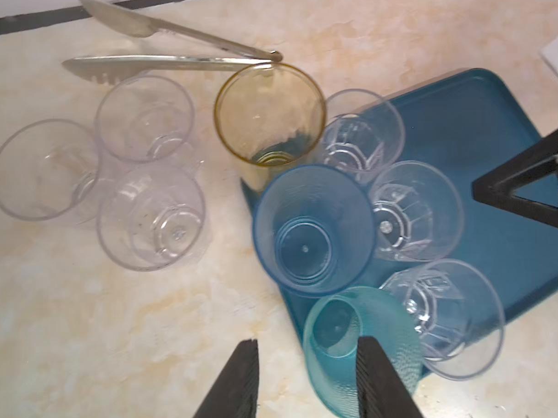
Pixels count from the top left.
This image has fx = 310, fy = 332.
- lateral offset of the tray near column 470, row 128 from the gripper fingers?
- right by 0.220 m
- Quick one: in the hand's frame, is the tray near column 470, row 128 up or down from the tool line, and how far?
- down by 0.034 m
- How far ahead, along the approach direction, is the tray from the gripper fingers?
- 0.328 m
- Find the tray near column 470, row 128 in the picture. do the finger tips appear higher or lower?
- lower
